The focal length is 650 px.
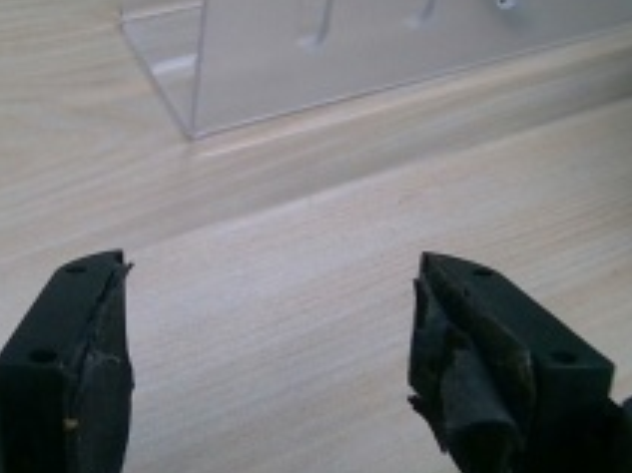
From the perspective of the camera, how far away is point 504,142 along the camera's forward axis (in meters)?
0.24

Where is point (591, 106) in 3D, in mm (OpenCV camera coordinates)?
(100, -48, 260)

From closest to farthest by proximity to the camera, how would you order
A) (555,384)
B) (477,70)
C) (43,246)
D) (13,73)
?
(555,384)
(43,246)
(13,73)
(477,70)

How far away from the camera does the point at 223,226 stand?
0.613 ft

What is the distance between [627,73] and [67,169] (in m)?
0.22

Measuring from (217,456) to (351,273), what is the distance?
0.07 m

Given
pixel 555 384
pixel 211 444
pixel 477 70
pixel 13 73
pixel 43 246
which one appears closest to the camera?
pixel 555 384

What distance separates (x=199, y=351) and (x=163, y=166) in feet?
0.21

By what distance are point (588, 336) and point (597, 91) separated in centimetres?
11.6

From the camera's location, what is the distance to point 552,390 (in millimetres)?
76

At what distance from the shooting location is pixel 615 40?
29.3cm

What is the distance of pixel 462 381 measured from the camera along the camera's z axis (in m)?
0.09

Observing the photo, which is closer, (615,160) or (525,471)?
(525,471)

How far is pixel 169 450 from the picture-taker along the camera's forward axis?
0.14 meters

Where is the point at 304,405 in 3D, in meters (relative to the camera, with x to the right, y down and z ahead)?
(-0.003, 0.041, 0.158)

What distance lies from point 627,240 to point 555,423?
6.29 inches

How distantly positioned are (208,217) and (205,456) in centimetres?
7.1

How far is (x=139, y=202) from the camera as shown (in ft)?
0.61

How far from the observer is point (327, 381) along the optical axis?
6.45 inches

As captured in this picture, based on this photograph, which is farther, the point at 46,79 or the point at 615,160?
the point at 615,160

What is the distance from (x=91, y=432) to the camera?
74mm

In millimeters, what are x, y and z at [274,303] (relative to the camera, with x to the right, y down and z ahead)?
(-12, 18, 174)
